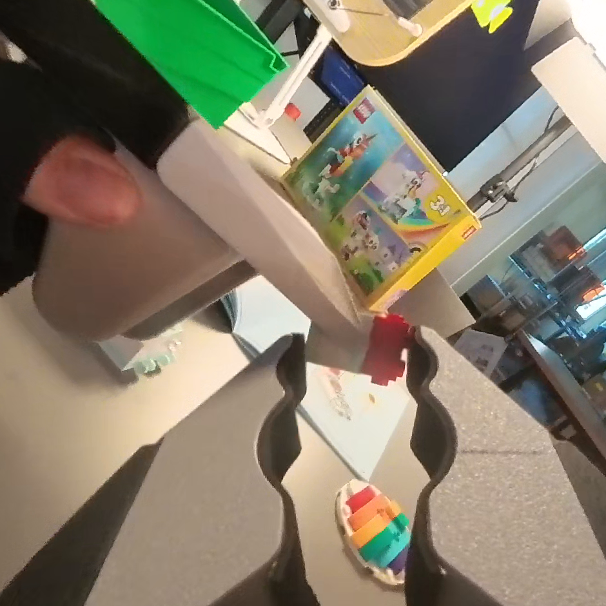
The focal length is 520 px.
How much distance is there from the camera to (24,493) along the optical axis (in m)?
0.17

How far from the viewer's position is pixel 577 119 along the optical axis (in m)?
0.77

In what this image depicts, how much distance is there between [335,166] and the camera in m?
0.60

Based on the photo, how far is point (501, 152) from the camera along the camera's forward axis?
5105mm

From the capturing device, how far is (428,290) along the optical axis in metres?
0.70

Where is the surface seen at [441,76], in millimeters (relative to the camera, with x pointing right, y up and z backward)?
(534, 816, -2040)

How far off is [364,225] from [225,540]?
20.23 inches

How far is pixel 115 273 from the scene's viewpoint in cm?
12.7

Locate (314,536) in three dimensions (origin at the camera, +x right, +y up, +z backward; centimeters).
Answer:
(0.7, -11.7, -24.4)

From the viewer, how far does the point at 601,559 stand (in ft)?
0.21

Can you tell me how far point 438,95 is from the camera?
6.866 ft

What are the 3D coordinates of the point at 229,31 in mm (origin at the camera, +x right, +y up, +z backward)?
(-48, 190, -421)

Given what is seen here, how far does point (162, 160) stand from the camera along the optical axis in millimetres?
114
